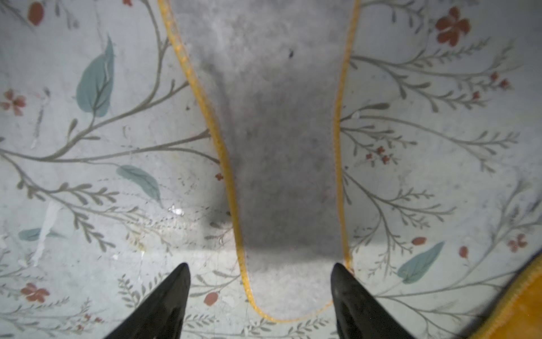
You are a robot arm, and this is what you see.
the insole @ (278, 147) lateral offset relative to the gripper (metres; count right as positive) = 0.007
TCP approach offset of the insole @ (278, 147) (metres) = 0.027
tool-frame up/down offset to the insole @ (278, 147) (metres; count up as positive) = 0.053
